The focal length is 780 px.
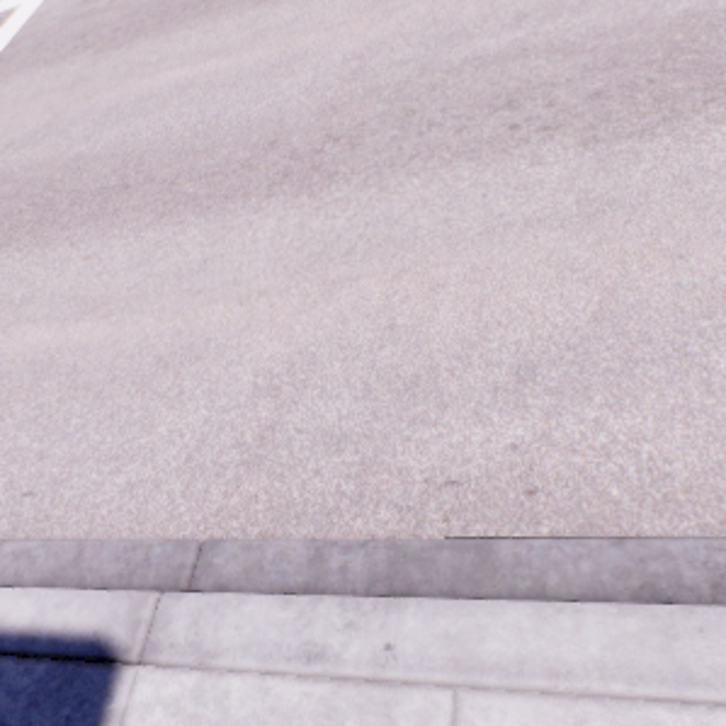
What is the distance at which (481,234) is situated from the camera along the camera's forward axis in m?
4.83

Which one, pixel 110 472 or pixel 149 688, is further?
pixel 110 472

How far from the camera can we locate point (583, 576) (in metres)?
3.06

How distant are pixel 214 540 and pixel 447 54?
460cm

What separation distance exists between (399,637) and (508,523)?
817mm

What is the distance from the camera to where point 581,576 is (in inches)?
121

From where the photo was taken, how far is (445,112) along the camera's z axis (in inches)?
233

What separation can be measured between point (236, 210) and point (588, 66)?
2.60 m

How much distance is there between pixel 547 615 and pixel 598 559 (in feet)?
1.49

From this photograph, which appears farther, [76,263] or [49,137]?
[49,137]

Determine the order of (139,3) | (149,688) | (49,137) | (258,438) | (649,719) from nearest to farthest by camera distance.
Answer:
(649,719), (149,688), (258,438), (49,137), (139,3)

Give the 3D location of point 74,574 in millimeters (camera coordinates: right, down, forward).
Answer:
(-1429, 1045, 3587)

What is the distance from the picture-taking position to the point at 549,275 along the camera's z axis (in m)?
4.43

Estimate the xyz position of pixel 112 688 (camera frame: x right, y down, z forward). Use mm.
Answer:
(-1002, 1306, 2889)

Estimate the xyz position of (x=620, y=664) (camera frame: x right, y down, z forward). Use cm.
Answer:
(81, 98, 258)

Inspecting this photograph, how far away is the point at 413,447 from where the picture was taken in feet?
12.4

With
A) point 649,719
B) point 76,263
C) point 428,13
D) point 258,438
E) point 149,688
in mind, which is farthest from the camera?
point 428,13

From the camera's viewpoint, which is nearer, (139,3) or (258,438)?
(258,438)

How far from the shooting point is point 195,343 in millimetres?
4759

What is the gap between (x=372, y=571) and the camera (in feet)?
10.7

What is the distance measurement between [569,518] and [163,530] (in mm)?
1898

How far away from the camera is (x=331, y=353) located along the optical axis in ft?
14.4

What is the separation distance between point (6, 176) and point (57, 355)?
3216 mm
